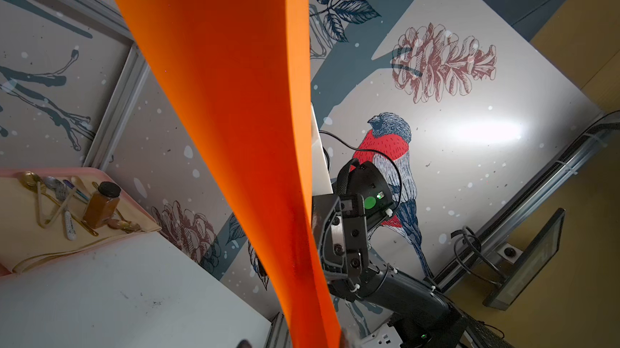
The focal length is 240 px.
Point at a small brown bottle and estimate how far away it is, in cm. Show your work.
Pixel: (104, 200)
Opposite edges: (91, 227), (112, 182)
Size in the image = √((112 - 91)² + (227 - 182)²) = 50 px
Actual size ≈ 11.6 cm
Distance = focal length · actual size / size in the image = 240 · 11.6 / 50 = 55.7 cm
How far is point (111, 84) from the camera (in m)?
0.688
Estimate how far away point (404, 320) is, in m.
0.434
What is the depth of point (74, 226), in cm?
56.4
